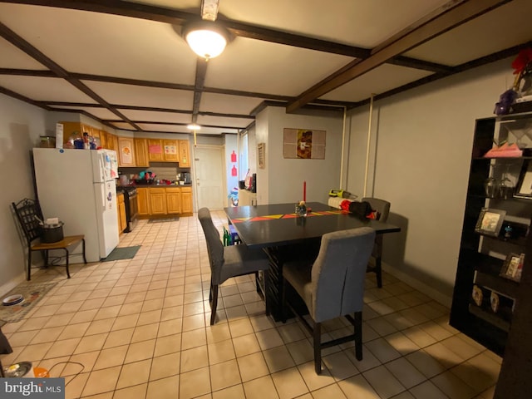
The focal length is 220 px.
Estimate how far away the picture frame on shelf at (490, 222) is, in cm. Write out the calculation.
Opposite edges: (494, 208), (485, 235)
Real size: about 21.3 cm
Size in the image = sqrt((494 - 485)^2 + (235 - 208)^2) = 28 px
Distance = focal length * real size / size in the image = 220 * 21.3 / 28 = 167.4 cm
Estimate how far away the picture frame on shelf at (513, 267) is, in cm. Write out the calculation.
Opposite edges: (522, 253), (514, 281)
Real size: about 21.7 cm
Size in the image = sqrt((522 - 514)^2 + (281 - 253)^2) = 29 px
Distance = focal length * real size / size in the image = 220 * 21.7 / 29 = 164.6 cm
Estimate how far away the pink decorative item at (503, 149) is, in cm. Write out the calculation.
Opposite edges: (484, 154), (523, 153)
Real size: about 27.1 cm
Size in the image = sqrt((523 - 484)^2 + (154 - 153)^2) = 39 px
Distance = focal length * real size / size in the image = 220 * 27.1 / 39 = 152.9 cm
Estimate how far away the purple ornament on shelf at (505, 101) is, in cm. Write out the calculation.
Opposite edges: (514, 88), (496, 115)
Real size: about 22.7 cm
Size in the image = sqrt((514 - 496)^2 + (115 - 88)^2) = 32 px
Distance = focal length * real size / size in the image = 220 * 22.7 / 32 = 156.1 cm
